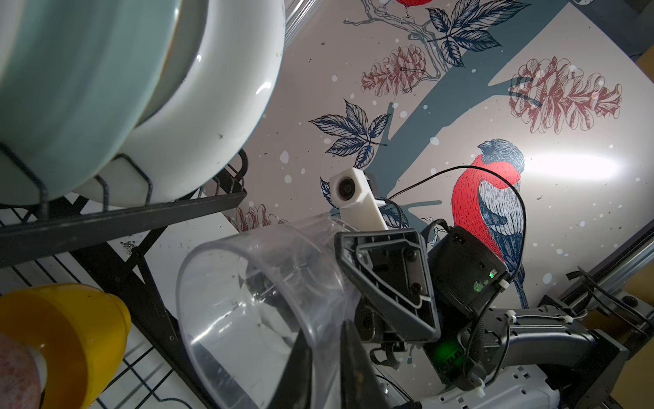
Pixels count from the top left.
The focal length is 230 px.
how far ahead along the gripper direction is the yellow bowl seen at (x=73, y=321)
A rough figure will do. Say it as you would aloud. sixty millimetres
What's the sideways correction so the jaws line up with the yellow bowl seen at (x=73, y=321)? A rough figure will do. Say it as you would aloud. left by one hundred ninety-three millimetres
